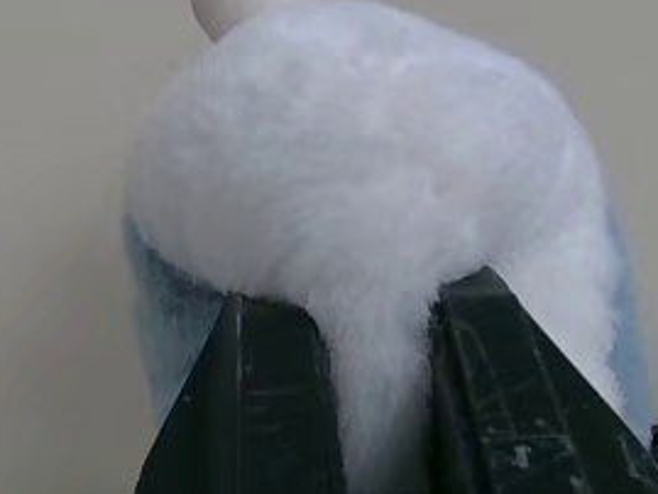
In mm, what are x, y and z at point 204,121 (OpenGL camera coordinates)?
(-12, 12, -91)

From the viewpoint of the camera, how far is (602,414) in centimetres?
7.0

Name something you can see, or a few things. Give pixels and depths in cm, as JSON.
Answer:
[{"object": "white fluffy plush charm", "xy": [360, 177], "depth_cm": 8.5}]

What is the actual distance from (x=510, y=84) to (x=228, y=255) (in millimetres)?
33

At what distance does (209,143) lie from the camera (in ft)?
0.296

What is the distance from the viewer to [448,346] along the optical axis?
0.253 feet

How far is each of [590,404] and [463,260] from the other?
0.018m

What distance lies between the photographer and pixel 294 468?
65 millimetres

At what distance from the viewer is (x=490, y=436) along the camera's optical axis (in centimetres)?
6.8

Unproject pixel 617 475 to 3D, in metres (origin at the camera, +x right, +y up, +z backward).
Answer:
(0.019, -0.015, -0.066)

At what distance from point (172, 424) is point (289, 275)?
17 mm

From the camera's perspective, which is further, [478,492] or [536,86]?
[536,86]

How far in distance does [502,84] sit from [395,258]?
0.024m

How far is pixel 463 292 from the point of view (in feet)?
0.272

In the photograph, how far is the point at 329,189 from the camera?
0.084 m

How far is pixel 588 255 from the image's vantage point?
3.76 inches

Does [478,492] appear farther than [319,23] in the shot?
No
